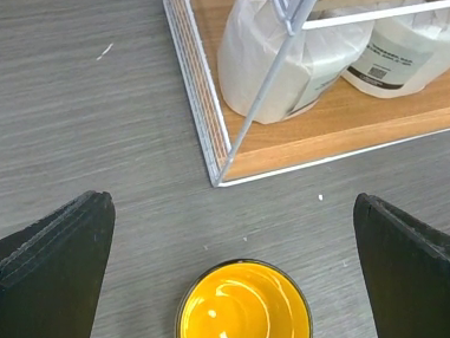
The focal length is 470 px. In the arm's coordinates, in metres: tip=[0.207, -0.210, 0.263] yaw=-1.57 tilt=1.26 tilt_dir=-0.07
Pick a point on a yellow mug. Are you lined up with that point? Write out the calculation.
Yellow mug: pixel (243, 319)
Going straight down, the gripper lands at: (175, 284)
Gap right in the picture ≈ 0.052 m
Gap up in the picture ≈ -0.027 m
Picture right, in the arm's axes = (cos(yaw), sin(yaw)) = (cos(-1.57), sin(-1.57)) = (0.001, -1.000)
Picture up, in the arm's axes = (-sin(yaw), cos(yaw)) = (1.000, 0.001)
Move = gap right × picture right + gap up × picture up = 0.052 × (0.001, -1.000) + (-0.027) × (1.000, 0.001) = (-0.027, -0.052) m
New position = tip + move = (0.207, -0.210) + (-0.027, -0.052) = (0.180, -0.262) m
Distance to move = √((-0.027)² + (-0.052)²) = 0.059 m
Lined up (within 0.02 m)? 0.059 ≥ 0.02, so no
